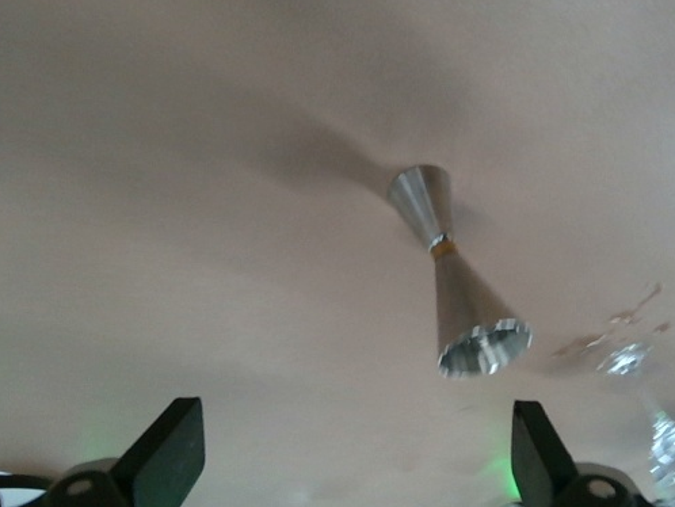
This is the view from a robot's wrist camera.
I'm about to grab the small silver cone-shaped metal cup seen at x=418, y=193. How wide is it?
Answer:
Roughly 4.3 cm.
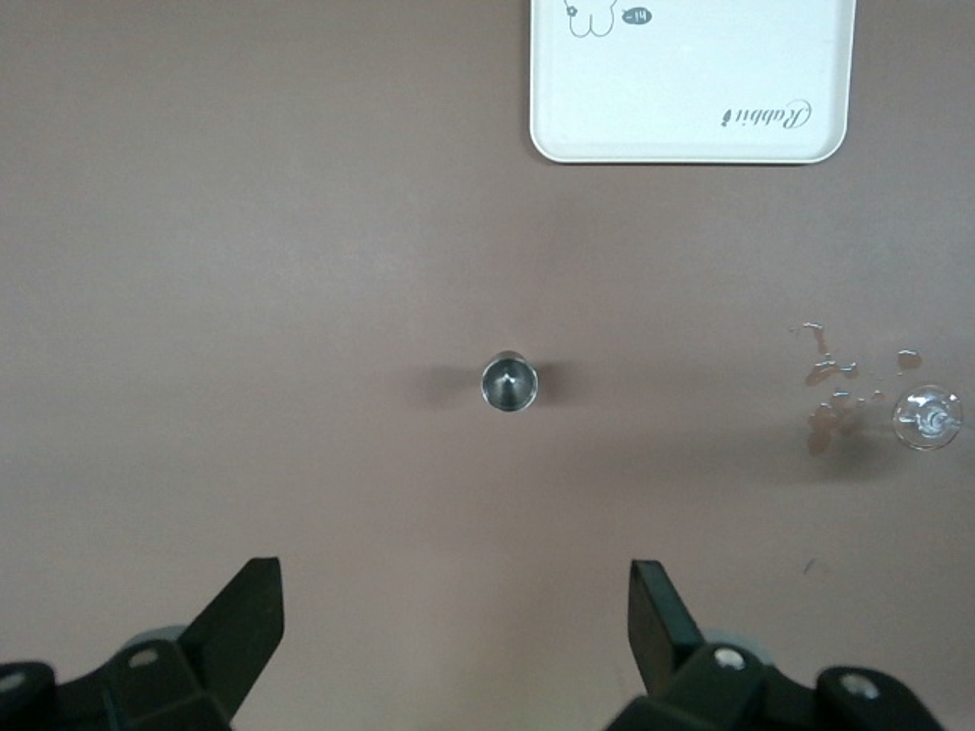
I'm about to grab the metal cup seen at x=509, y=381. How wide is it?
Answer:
Roughly 5.5 cm.
